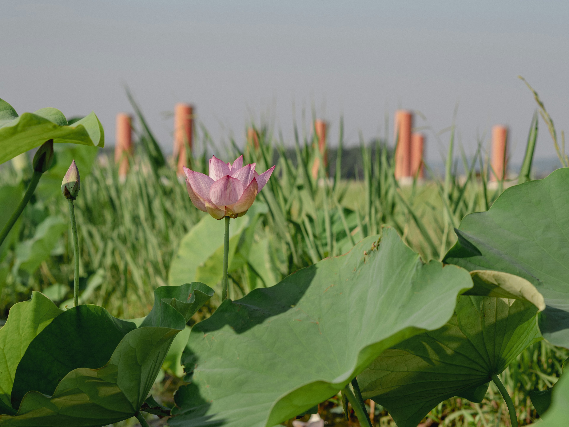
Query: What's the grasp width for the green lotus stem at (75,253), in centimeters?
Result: 0.8 cm, roughly.
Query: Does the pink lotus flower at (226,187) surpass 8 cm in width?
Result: yes
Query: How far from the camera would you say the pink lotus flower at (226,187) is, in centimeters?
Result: Looks like 116.8 cm.
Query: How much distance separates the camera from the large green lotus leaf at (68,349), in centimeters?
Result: Approximately 112.0 cm.
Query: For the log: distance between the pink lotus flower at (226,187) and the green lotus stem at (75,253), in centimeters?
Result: That's roughly 29.8 cm.
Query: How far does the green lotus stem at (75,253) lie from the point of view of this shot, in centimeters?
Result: Around 111.9 cm.
